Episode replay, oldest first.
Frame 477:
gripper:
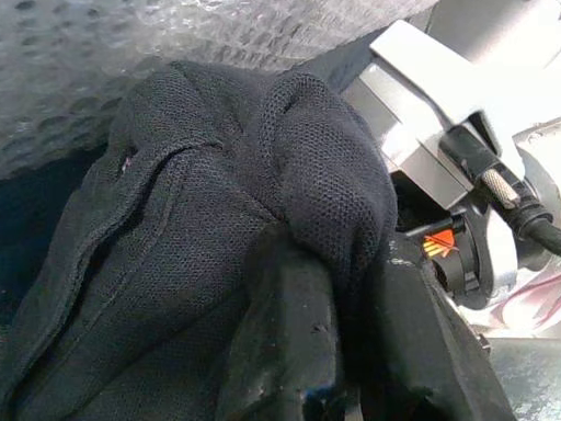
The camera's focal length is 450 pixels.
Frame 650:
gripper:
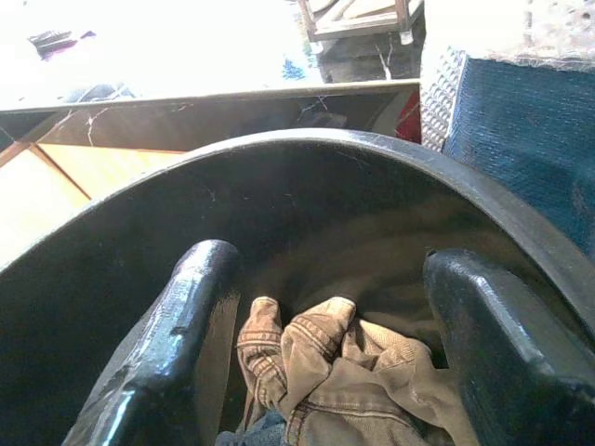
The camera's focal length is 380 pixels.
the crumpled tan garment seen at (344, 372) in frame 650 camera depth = 24.8 cm
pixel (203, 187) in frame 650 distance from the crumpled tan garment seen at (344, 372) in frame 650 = 14.9 cm
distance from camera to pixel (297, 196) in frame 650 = 21.1 cm
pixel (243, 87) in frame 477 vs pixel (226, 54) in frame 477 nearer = pixel (243, 87) in frame 477
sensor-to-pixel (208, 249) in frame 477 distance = 9.9 cm
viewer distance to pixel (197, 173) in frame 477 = 9.9 cm
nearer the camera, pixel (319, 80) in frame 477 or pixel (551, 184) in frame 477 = pixel (319, 80) in frame 477
